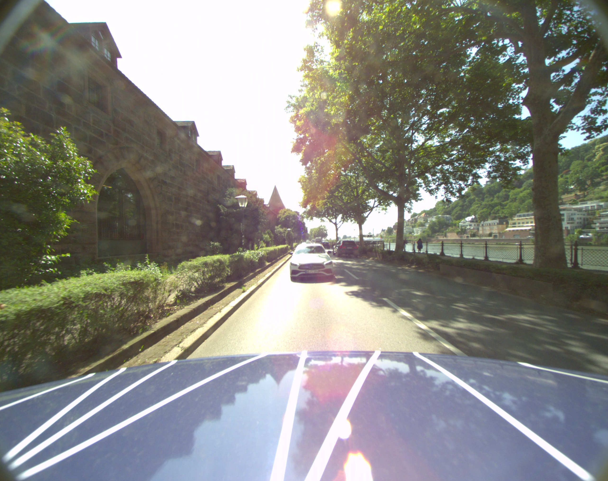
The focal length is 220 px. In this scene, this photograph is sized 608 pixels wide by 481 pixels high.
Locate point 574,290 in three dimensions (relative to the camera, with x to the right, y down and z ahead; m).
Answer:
(6.07, 1.12, 4.84)

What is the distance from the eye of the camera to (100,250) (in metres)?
9.23

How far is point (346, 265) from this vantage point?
47.8 ft

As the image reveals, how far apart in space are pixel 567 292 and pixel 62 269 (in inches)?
565

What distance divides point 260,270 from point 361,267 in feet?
20.2

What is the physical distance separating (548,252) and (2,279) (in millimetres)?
14419

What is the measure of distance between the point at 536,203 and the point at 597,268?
5.68m

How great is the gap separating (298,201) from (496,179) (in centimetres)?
4275

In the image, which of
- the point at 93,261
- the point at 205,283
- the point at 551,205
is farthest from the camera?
the point at 93,261

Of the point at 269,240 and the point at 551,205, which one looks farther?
the point at 269,240

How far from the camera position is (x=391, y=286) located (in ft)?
25.1

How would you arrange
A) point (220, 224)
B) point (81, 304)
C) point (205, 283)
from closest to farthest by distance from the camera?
point (81, 304), point (205, 283), point (220, 224)

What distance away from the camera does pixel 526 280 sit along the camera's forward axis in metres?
5.96

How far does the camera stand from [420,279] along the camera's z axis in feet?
29.9

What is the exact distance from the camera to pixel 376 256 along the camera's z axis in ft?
62.5

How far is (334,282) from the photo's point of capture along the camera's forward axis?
28.5ft

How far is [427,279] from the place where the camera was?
8.96 meters

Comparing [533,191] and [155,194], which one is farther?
[155,194]

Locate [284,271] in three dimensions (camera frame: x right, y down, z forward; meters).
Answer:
(-1.12, 1.78, 12.57)

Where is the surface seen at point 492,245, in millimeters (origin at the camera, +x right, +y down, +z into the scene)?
(12064, 338, 13824)

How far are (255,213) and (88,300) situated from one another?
17283 millimetres

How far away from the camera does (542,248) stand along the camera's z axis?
24.2 feet

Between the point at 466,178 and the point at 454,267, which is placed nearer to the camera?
the point at 454,267
